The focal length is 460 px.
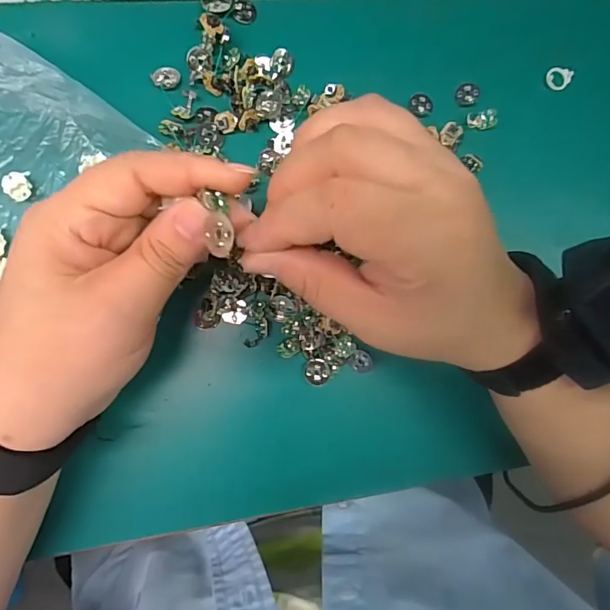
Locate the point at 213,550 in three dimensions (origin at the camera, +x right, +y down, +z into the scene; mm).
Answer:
(-58, 156, 293)

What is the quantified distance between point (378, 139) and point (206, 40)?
0.555 feet

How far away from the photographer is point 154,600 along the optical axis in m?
0.254

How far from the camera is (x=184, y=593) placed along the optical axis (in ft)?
0.840

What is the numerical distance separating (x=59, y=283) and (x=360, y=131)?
4.48 inches

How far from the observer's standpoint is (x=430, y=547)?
288 millimetres

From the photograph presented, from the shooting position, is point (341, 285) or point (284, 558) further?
point (284, 558)

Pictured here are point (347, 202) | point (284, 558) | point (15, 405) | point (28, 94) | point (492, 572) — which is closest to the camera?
point (347, 202)

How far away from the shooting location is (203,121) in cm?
26.8

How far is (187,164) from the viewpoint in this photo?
0.540ft

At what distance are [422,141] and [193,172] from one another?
0.267ft

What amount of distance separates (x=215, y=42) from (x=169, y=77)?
3.4cm

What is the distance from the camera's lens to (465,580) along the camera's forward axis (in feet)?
0.832

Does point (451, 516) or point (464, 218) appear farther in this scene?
point (451, 516)

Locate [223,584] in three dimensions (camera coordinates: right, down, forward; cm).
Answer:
(-4.5, 15.4, 25.4)

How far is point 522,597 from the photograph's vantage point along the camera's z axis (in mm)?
239

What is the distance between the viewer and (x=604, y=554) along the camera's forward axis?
257mm

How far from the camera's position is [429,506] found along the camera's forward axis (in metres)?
0.325

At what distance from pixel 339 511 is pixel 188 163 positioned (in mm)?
252

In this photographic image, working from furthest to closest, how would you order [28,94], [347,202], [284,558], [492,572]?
[284,558], [492,572], [28,94], [347,202]

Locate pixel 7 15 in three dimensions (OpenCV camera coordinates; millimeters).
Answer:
(-165, -161, 256)

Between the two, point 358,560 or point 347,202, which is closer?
point 347,202

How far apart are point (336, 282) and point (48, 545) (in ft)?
0.774
